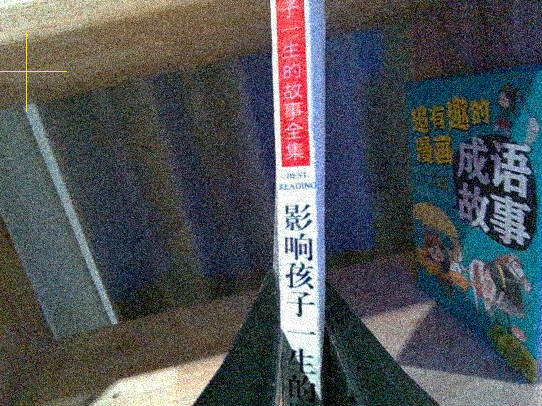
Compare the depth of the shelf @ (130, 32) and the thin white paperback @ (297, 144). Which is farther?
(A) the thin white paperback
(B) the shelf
(B)
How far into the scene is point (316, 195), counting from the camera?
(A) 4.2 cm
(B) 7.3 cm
(B)
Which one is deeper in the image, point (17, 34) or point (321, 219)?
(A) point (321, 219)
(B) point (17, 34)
(B)
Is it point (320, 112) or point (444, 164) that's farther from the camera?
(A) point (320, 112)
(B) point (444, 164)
(B)
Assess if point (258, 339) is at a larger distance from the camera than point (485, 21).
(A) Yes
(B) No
(B)
